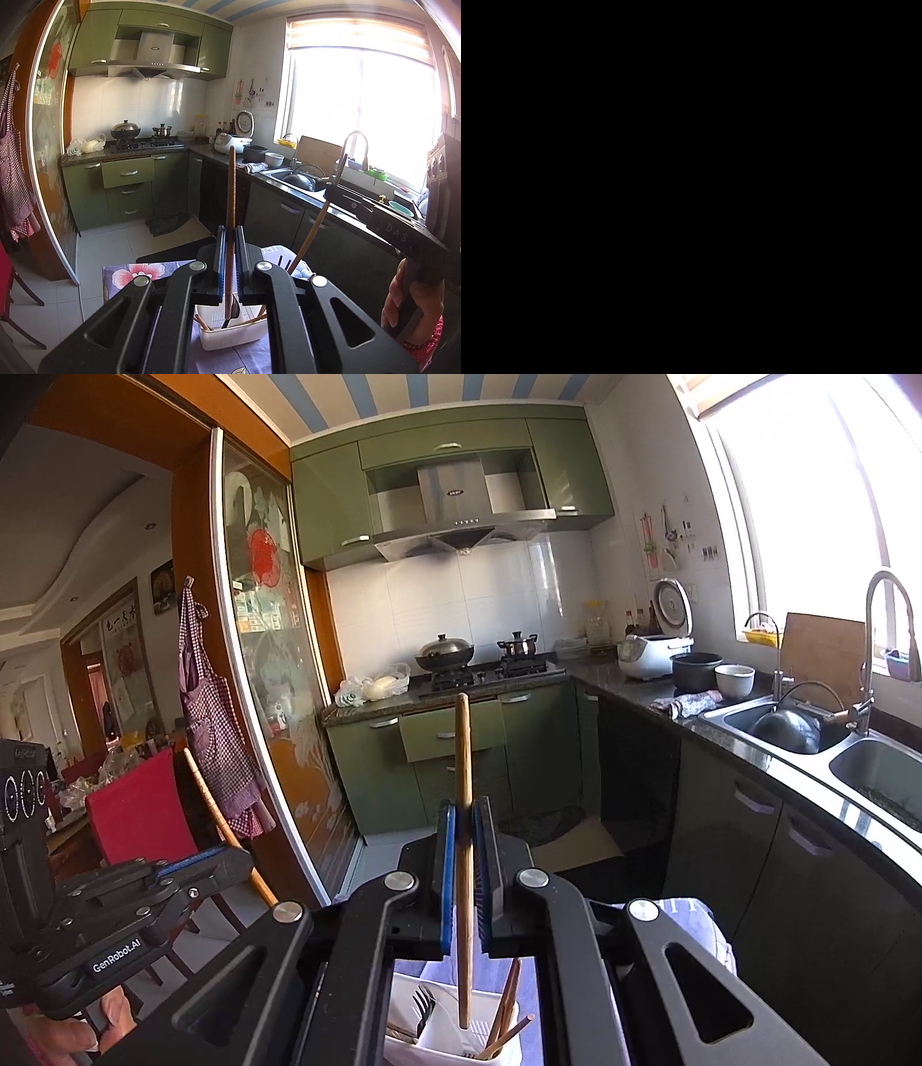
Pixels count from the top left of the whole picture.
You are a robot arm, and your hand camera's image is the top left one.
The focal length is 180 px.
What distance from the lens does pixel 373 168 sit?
93.7 cm

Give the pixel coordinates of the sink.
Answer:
(277, 175)

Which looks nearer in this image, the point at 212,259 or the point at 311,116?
the point at 212,259

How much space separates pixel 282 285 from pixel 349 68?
165.2 centimetres

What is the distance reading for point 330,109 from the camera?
46.77 inches

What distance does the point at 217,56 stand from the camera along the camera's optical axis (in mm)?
1611

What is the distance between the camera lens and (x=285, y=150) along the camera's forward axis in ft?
4.916

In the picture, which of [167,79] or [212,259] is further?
[167,79]

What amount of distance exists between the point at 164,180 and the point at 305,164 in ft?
4.224

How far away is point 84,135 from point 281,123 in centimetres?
206.6

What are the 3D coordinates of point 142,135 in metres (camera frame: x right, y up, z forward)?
(-1.020, 0.620, 1.848)

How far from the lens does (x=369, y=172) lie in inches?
37.00

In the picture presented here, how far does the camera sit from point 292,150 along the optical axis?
145.2cm

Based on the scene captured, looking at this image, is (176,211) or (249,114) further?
(176,211)

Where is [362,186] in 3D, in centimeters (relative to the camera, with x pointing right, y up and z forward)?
(94.8, 1.4, 100.2)

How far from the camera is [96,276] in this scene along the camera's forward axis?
3.150ft

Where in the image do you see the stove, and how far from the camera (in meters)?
(144,142), 1.653 meters

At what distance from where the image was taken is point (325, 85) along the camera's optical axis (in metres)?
1.166

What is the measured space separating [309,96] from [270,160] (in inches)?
29.15
